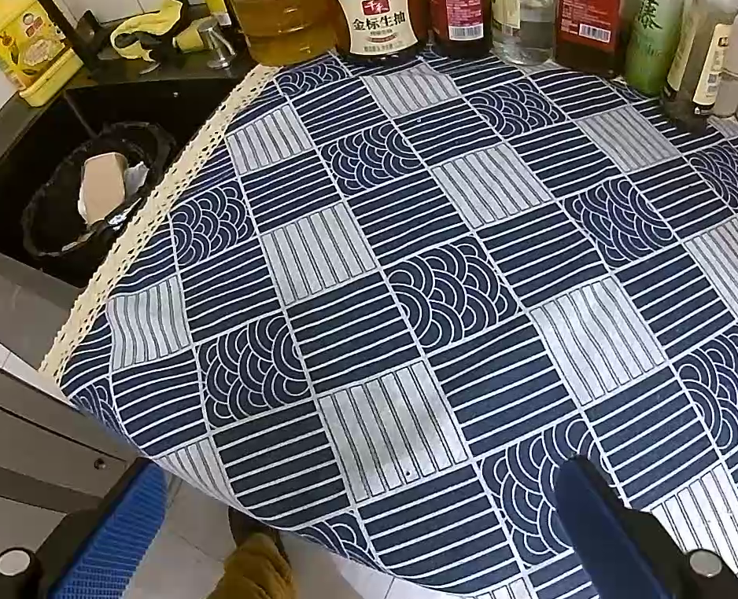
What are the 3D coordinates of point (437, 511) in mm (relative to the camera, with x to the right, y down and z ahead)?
(40, 120, 253)

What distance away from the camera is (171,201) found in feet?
1.369

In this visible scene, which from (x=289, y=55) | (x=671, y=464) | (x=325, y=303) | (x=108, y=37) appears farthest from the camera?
(x=108, y=37)

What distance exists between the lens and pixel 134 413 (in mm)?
313

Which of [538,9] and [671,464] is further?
[538,9]

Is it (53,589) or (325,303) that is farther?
(325,303)

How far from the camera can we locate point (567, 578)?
0.723 ft

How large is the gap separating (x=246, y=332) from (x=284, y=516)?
0.132m

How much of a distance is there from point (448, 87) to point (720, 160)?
27.3 cm

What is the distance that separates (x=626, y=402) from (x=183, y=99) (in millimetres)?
610

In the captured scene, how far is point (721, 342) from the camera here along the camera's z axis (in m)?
0.269

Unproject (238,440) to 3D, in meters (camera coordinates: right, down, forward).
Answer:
(-0.084, 0.090, 0.292)

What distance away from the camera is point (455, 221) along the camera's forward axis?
0.352m

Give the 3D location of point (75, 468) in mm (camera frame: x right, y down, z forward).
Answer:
(-746, 418, 1001)

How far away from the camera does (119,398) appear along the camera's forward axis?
0.321m

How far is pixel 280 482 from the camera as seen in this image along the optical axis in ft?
0.905

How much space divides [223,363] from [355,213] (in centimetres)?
15.1

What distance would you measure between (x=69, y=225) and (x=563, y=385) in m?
0.668

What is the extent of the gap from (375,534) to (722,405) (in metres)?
0.239

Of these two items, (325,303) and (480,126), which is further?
(480,126)

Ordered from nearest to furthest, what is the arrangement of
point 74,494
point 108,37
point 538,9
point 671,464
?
point 671,464 < point 538,9 < point 108,37 < point 74,494

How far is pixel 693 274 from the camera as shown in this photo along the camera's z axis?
0.297 metres

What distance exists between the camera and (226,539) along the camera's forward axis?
108.4cm
